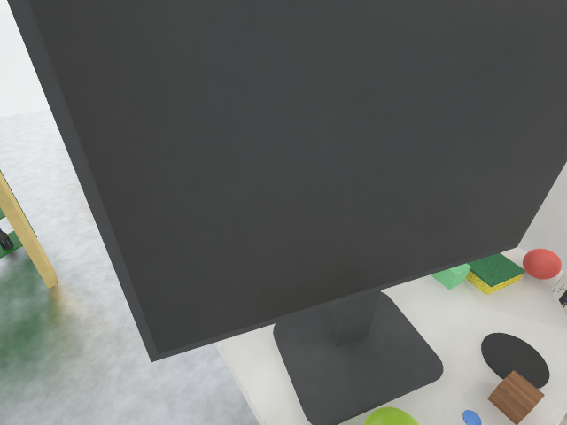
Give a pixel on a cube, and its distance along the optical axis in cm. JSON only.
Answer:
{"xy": [516, 397], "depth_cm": 40.6}

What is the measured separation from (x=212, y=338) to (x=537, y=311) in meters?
0.57

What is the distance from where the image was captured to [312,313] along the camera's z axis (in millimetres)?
538

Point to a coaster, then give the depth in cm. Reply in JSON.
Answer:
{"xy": [515, 357], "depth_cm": 48.7}

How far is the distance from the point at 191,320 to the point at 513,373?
1.408 feet

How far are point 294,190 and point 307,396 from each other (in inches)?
12.01

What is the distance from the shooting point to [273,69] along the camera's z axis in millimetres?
217

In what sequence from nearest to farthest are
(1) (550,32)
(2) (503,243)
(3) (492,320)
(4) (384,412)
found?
(1) (550,32)
(4) (384,412)
(2) (503,243)
(3) (492,320)

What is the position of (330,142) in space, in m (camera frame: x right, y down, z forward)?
(0.039, -0.058, 0.266)

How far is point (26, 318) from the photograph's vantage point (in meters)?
1.44

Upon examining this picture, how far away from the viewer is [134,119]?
203 millimetres

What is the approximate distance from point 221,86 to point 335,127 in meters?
0.10

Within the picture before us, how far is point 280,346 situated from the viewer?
48.8 centimetres

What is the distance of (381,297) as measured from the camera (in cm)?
56.9

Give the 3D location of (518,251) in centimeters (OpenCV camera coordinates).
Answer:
(50.9, 8.3, 69.4)

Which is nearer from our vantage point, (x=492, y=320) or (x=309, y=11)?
(x=309, y=11)

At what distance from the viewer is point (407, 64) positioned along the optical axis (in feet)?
0.83

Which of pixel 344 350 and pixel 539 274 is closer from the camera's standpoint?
pixel 344 350

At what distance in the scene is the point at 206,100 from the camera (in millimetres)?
212

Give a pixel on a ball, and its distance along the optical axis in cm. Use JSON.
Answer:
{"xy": [541, 264], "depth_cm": 59.7}

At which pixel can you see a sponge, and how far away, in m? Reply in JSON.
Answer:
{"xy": [493, 273], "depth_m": 0.598}
